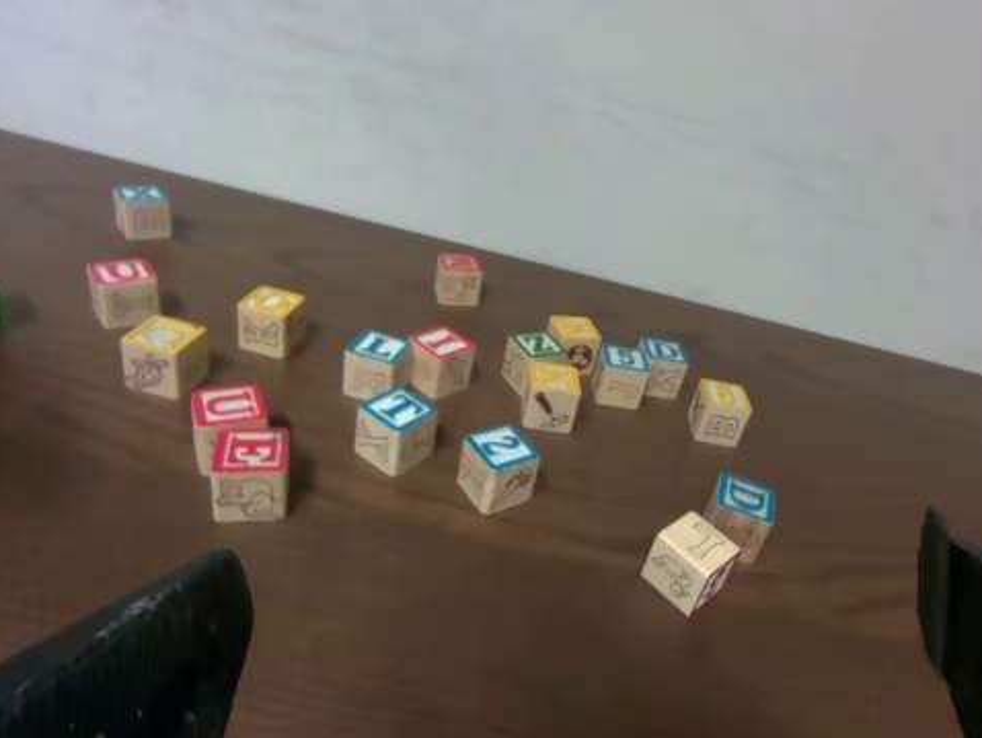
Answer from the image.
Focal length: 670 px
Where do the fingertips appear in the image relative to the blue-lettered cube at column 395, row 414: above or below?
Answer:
below
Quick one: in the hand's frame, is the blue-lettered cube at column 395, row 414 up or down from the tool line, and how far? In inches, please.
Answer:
3.6 in down
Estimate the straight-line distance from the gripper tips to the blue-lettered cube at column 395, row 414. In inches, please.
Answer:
roughly 10.3 in
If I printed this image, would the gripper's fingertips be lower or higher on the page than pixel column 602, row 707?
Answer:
higher
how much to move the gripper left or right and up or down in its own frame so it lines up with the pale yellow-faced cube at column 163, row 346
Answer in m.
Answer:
0.216 m to the left, then 0.061 m down
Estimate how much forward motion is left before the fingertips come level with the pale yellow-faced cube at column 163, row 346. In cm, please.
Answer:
roughly 24.1 cm
